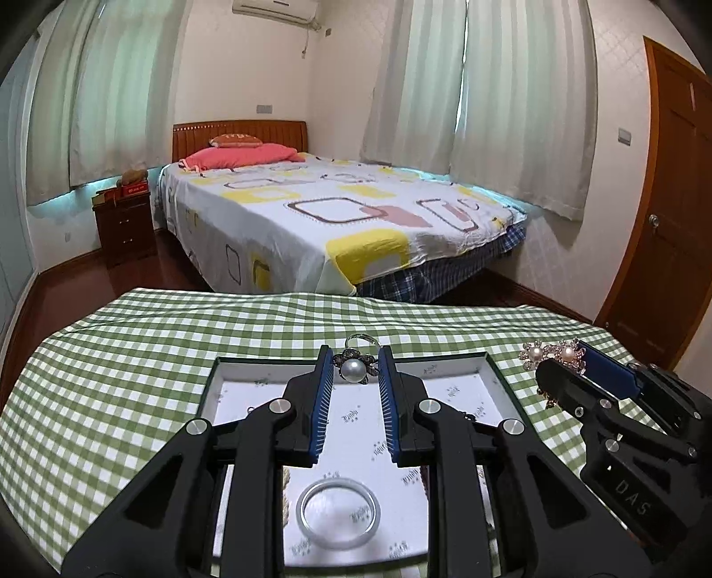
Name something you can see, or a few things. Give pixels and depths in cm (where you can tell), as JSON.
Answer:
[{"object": "wooden door", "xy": [668, 200]}, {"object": "green checked cloth", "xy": [111, 378]}, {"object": "pearl flower ring", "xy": [355, 368]}, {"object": "bed", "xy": [334, 214], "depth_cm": 65.4}, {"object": "shallow white-lined box", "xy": [492, 371], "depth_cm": 29.8}, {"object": "pale jade bangle", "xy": [338, 512]}]

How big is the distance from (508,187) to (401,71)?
3.719 feet

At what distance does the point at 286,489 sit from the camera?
0.183m

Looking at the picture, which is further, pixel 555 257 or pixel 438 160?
pixel 438 160

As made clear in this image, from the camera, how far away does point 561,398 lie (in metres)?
0.098

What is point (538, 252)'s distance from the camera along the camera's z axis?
54.59 inches

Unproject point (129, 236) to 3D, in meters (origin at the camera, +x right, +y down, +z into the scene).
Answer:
(-1.586, -0.353, 1.402)

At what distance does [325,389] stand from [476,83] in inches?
72.94

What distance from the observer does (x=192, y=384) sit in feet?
0.870

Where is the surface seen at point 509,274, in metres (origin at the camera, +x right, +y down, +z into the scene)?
(0.982, -0.076, 1.561)

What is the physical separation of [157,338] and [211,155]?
5.871 ft

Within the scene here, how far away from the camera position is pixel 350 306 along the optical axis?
1.505 ft

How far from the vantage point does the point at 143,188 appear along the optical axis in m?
1.378

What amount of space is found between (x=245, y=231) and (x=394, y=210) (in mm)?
422

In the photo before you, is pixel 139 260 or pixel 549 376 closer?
pixel 549 376

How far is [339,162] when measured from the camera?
2.031m

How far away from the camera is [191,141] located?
1697mm

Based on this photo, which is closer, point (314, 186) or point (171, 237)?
point (314, 186)
